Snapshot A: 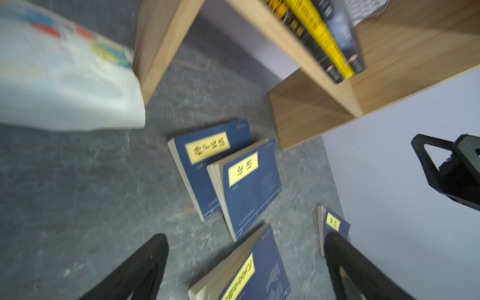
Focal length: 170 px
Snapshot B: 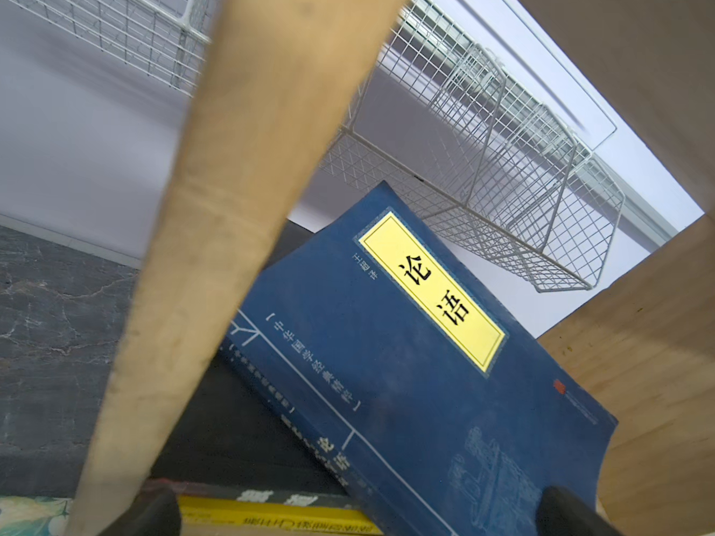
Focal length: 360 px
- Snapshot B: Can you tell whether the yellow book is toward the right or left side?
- Left.
